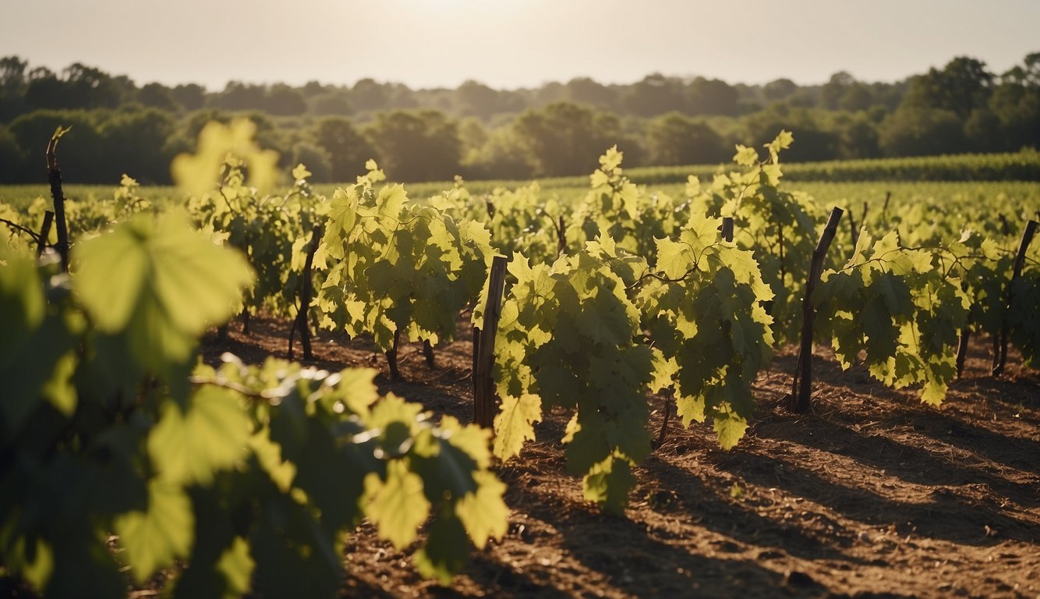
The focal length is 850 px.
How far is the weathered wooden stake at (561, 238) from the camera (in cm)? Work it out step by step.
Endpoints: (561, 215), (562, 254)
Actual size ≈ 35.4 cm
Apparent size = √((562 − 561)² + (254 − 215)²) = 39 px
Distance = focal length × actual size / apparent size = 850 × 35.4 / 39 = 771.5 cm
